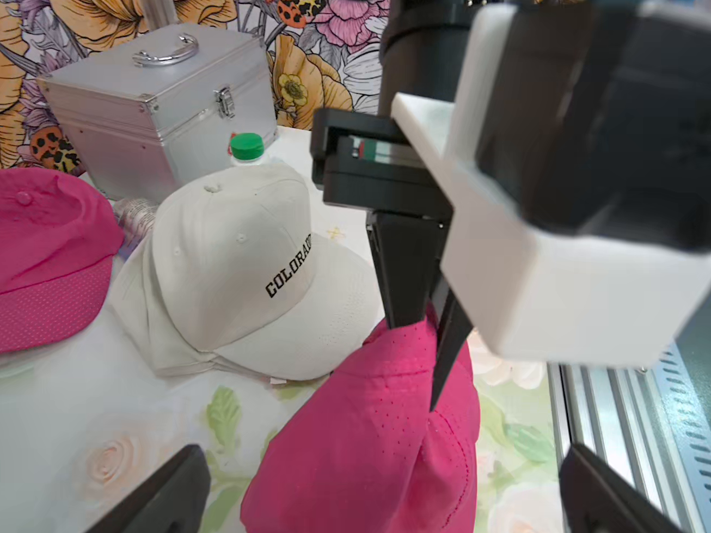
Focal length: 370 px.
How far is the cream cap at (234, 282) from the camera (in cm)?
34.3
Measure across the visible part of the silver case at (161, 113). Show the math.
Physical size ~ 29.1 cm
Endpoints: (74, 149), (269, 70)
Size in pixels = sqrt((269 - 74)**2 + (149 - 70)**2) = 210 px
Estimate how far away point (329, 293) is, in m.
0.410
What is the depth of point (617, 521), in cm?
7.7
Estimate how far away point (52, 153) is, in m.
0.549
